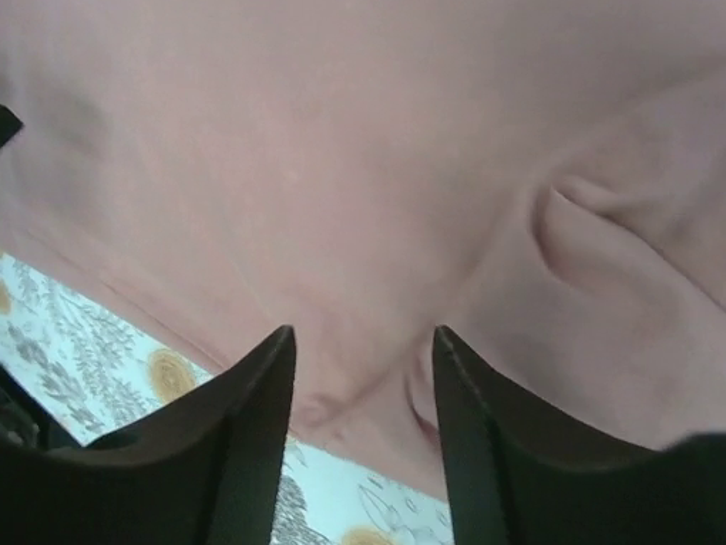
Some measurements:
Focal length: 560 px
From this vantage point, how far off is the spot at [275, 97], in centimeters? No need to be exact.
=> 23 cm
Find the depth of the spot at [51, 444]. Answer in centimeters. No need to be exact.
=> 41 cm
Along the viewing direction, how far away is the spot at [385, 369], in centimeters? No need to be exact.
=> 24 cm
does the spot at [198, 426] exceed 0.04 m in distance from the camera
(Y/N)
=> Y
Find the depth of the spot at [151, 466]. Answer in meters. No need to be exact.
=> 0.05 m
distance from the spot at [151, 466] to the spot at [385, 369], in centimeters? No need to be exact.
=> 18 cm
